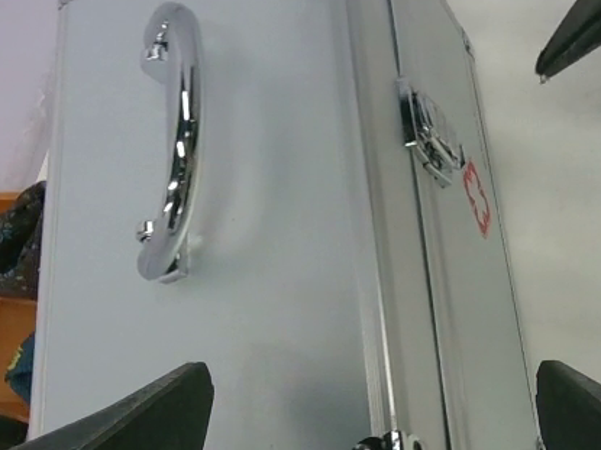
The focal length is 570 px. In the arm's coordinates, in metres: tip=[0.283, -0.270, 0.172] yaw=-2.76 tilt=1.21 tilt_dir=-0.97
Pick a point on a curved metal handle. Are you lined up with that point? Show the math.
Curved metal handle: pixel (173, 31)
Where the gripper would land if it went straight down: (370, 374)
Gap right in the picture ≈ -0.058 m
Gap up in the picture ≈ 0.113 m
Picture right, in the arm's axes = (cos(yaw), sin(yaw)) = (cos(-2.76), sin(-2.76)) = (-0.928, -0.372)
Picture up, in the arm's axes = (-sin(yaw), cos(yaw)) = (0.372, -0.928)
Move = gap right × picture right + gap up × picture up = -0.058 × (-0.928, -0.372) + 0.113 × (0.372, -0.928) = (0.096, -0.083) m
Goal = tip + move = (0.283, -0.270) + (0.096, -0.083) = (0.379, -0.353) m
Distance to move = √(0.096² + (-0.083)²) = 0.127 m
Lined up (within 0.02 m)? 0.127 ≥ 0.02, so no
